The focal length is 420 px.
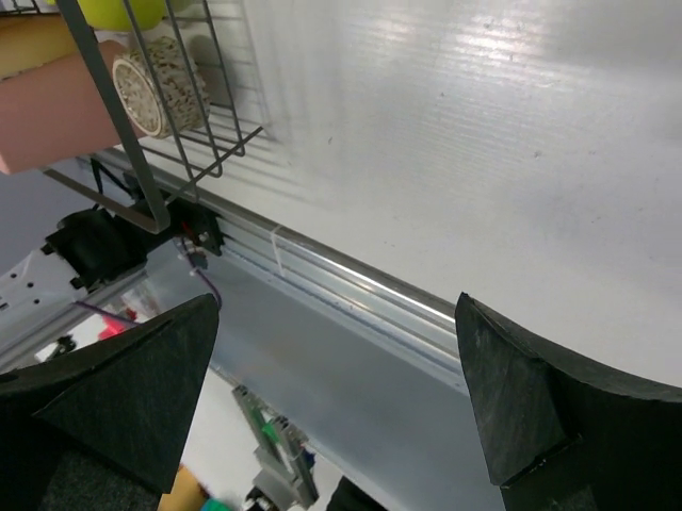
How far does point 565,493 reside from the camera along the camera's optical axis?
7.5 cm

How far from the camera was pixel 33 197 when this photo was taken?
0.696 m

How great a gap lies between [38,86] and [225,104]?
0.142 m

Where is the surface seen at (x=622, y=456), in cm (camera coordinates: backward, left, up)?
(-5.8, -3.8, -2.9)

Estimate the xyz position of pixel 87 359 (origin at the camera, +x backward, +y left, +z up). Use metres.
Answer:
(-0.088, 0.055, -0.022)

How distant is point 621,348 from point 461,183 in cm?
13.9

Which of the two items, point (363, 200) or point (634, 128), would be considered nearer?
point (634, 128)

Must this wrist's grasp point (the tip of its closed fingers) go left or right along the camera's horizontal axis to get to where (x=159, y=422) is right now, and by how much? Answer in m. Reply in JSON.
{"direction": "left", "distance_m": 0.043}

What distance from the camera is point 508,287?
281 mm

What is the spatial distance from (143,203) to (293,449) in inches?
24.74

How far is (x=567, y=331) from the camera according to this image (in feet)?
0.887

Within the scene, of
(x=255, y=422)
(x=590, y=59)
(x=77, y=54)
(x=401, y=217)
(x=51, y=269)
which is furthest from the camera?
(x=255, y=422)

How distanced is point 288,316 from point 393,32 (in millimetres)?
381

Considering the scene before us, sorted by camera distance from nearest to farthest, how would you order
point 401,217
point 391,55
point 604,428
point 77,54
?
point 604,428, point 391,55, point 401,217, point 77,54

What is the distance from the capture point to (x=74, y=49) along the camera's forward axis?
1.218 feet

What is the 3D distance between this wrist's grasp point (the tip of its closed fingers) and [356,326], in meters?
0.293

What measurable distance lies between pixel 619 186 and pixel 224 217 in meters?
0.399

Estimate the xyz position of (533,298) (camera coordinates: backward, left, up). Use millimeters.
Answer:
(-273, -121, -30)

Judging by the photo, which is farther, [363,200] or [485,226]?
[363,200]

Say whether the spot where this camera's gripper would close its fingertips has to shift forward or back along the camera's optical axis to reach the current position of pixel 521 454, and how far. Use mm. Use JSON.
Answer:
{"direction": "back", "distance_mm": 57}

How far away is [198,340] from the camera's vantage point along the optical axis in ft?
0.433

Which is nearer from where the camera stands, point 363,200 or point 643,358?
point 643,358

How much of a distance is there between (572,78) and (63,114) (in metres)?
0.364

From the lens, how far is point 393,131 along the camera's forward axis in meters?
0.268

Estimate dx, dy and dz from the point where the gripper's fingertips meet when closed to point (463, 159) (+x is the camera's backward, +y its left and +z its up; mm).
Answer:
(-98, -73, 74)

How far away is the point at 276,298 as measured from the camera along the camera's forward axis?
524 millimetres

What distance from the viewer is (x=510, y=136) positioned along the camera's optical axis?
0.221 metres
